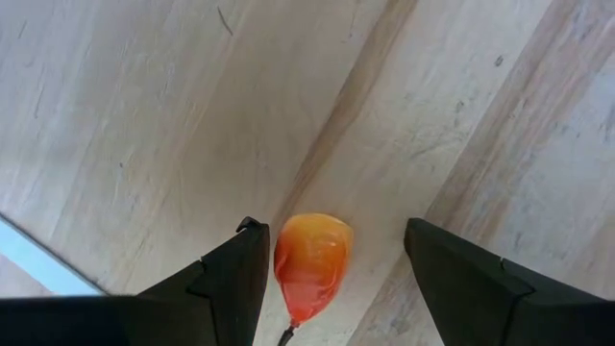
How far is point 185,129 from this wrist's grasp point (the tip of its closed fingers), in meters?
0.068

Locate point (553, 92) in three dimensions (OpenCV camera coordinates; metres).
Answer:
(0.069, -0.024, 0.087)

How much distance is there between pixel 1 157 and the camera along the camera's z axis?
142 mm

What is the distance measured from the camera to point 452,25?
92 mm

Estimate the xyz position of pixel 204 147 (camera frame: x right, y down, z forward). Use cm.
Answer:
(-3.9, -1.1, 11.6)

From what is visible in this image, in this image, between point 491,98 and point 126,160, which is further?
point 126,160

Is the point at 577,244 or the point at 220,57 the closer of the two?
the point at 577,244

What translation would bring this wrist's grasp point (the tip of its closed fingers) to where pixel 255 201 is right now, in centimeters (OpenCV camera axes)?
(-3.0, -1.0, 0.3)

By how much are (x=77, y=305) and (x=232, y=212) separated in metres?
0.079

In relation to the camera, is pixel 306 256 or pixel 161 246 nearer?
pixel 306 256

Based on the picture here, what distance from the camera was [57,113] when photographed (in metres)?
0.132

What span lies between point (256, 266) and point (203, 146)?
0.054 metres

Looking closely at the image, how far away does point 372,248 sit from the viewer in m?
0.103

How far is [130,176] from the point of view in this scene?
0.411ft

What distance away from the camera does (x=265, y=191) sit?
11.1 centimetres

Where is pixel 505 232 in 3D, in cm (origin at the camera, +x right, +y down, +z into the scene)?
(5.9, 1.7, 9.3)

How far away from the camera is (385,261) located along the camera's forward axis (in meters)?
0.102

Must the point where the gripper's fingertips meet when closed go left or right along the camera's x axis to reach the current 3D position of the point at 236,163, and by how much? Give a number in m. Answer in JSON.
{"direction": "left", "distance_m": 0.037}

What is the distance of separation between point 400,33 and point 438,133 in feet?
0.109

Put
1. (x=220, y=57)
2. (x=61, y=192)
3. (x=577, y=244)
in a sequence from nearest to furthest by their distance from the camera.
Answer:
(x=577, y=244), (x=220, y=57), (x=61, y=192)

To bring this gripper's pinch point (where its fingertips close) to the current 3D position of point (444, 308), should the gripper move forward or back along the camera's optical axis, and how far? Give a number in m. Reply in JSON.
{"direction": "back", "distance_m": 0.026}

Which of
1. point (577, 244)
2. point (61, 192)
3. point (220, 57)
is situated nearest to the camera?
point (577, 244)

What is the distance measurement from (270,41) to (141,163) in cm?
7.0

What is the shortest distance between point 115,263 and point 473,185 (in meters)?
0.141

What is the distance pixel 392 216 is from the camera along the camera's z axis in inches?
3.97

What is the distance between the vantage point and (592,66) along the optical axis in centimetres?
8.4

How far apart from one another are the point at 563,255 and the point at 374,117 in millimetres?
69
